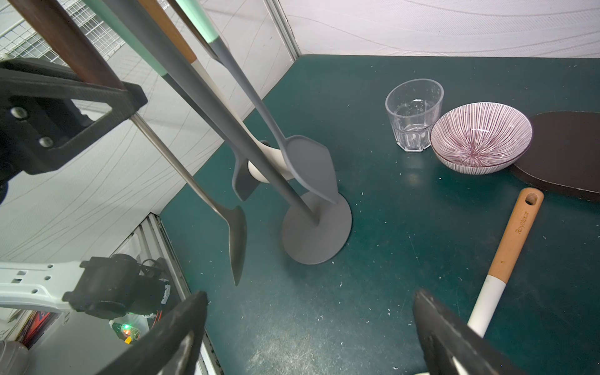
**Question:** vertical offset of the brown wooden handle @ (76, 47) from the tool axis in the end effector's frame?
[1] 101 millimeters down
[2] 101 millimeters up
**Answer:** 2

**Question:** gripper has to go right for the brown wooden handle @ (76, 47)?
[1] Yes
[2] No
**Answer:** 2

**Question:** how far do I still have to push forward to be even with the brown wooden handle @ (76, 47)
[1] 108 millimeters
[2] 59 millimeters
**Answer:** 1

